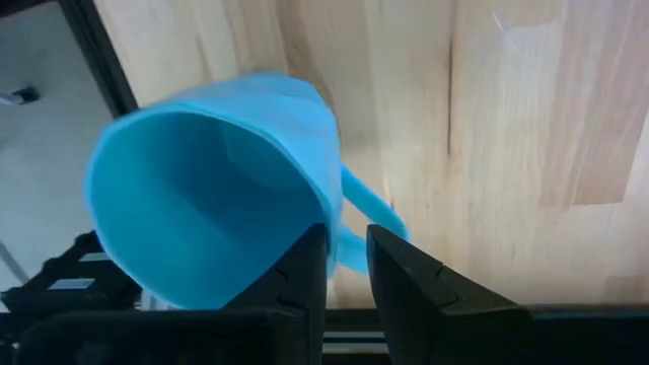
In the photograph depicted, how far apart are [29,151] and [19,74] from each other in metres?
0.314

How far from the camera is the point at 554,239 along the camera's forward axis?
0.208m

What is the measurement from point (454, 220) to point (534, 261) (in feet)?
0.207

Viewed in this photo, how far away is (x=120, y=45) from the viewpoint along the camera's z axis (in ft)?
0.613

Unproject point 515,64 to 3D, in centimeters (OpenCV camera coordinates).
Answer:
(9.5, -5.8, 16.3)

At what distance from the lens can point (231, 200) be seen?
0.172m

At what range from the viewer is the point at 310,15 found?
16.5 cm

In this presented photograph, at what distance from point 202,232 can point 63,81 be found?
132.3 cm

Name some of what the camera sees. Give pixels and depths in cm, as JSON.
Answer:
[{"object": "handle", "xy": [368, 203], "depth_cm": 16.3}, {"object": "light-blue mug", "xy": [218, 193], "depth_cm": 16.8}]

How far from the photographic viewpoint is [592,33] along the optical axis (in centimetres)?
15.2

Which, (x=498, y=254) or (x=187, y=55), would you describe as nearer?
(x=187, y=55)

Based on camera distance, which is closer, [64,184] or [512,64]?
[512,64]

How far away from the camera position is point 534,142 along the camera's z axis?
180 millimetres

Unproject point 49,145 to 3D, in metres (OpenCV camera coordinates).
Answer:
(-1.049, -0.140, 1.254)

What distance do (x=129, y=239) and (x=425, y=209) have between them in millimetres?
163

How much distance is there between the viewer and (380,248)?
91 millimetres

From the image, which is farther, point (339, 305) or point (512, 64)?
point (339, 305)

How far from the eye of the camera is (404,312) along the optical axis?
76 millimetres
